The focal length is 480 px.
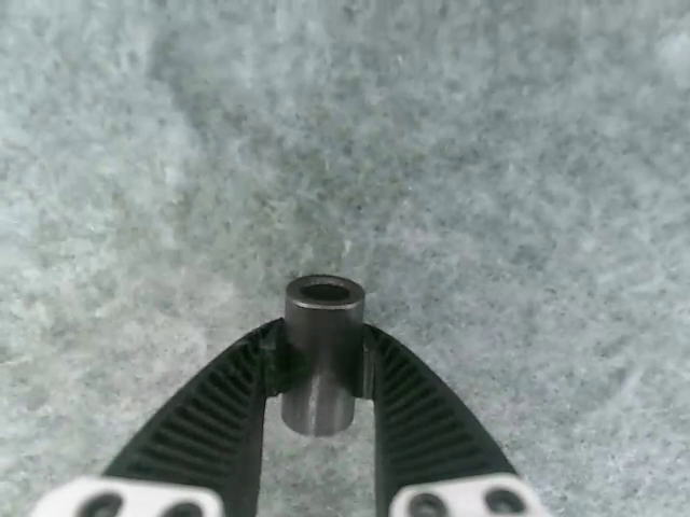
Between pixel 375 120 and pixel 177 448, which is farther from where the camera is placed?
pixel 375 120

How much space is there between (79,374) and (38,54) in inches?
3.39

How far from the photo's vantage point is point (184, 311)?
0.135 m

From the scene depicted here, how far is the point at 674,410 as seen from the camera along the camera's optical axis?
0.476 ft

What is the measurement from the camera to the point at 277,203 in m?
0.126

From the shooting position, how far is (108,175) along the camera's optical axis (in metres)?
0.124

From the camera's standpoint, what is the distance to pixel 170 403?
0.094 meters

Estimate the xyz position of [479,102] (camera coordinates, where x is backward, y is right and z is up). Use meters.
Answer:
(-0.119, 0.030, 0.038)

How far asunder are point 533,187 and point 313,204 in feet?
0.187

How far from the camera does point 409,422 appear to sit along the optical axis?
0.094 metres

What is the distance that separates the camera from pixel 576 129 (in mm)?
121

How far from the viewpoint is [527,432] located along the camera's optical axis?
0.484 ft

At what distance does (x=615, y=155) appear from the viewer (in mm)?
123

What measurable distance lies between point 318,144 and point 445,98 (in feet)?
0.109

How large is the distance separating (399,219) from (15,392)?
4.87 inches

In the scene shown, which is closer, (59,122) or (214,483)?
(214,483)

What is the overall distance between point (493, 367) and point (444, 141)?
66mm

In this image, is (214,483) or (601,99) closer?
(214,483)

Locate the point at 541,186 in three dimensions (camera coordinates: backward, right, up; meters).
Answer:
(-0.125, 0.048, 0.019)

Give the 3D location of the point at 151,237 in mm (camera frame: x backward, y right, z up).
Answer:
(-129, -54, 6)

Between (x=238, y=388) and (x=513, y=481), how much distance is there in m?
0.055
